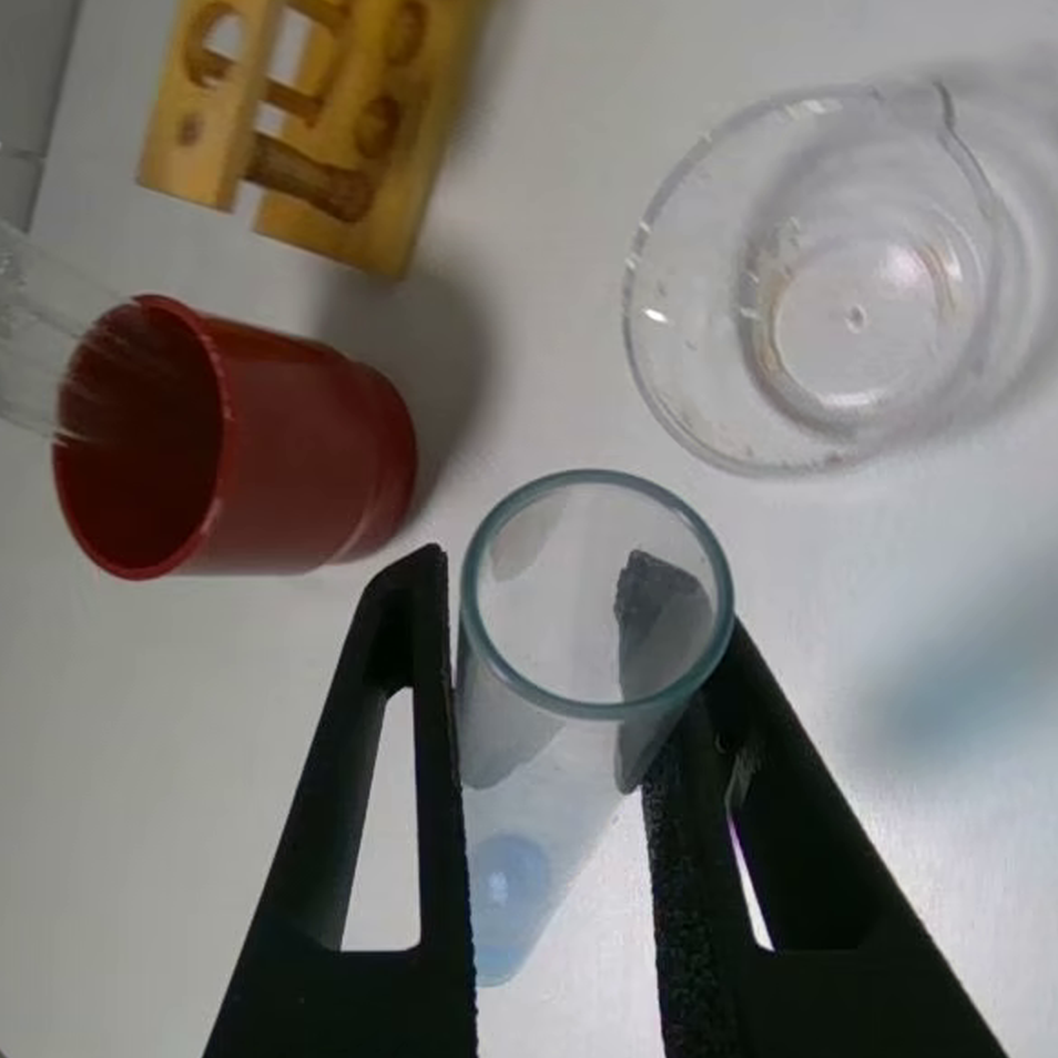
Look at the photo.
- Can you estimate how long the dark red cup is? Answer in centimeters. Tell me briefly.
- From one end to the other, the dark red cup is roughly 10.3 cm.
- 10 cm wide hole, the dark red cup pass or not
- yes
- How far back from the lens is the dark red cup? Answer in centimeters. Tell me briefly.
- Along the camera's viewing axis, the dark red cup is 32.0 cm out.
